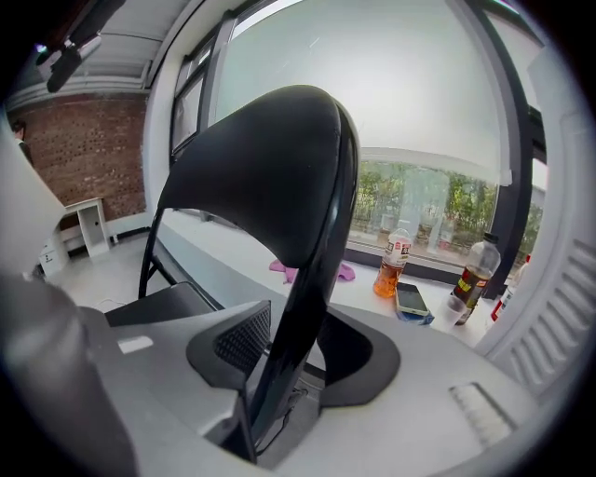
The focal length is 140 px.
**Tell me if the phone at (411, 300) is nearer to the camera than 12 cm.**
no

**Compute the depth of the purple cloth at (346, 272) in camera coordinates. I need it in cm.**
43.8 cm.

**Camera-to-surface at (391, 195) range? I need it in cm.**
Depth: 46.2 cm.

**how much behind the surface at (411, 287) is the surface at (376, 148)
I need it in cm.**
That's about 7.2 cm.

